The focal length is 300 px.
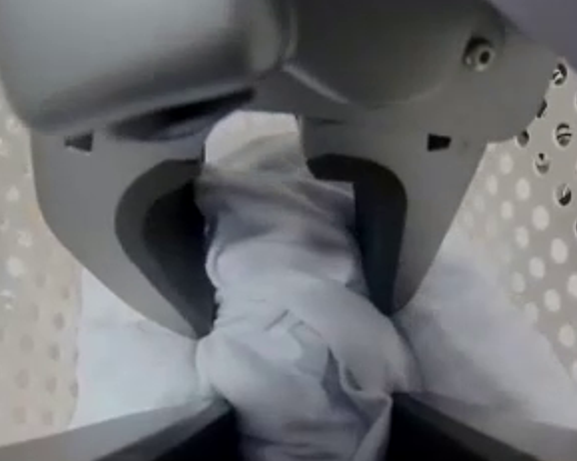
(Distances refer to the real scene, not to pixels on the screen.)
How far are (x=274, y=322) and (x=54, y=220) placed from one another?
0.256ft

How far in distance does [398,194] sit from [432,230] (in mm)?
19

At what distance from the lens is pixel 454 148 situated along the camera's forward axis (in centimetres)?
7.8

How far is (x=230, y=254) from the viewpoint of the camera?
79mm

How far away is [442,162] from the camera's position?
8.2cm

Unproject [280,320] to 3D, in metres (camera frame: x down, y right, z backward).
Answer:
(0.023, -0.002, -0.076)

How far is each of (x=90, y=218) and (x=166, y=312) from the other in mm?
43

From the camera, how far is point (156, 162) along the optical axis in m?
0.08

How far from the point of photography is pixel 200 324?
0.11 metres

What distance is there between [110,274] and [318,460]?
0.09 m

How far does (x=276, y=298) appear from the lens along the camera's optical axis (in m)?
0.08

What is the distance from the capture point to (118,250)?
9.5 cm

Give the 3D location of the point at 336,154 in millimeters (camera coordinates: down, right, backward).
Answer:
(-20, 13, -79)

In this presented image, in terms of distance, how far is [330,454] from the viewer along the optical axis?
5.7 cm

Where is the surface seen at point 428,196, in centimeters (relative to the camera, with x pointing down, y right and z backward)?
(-1.1, 4.4, -9.0)

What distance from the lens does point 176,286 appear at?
10.5cm
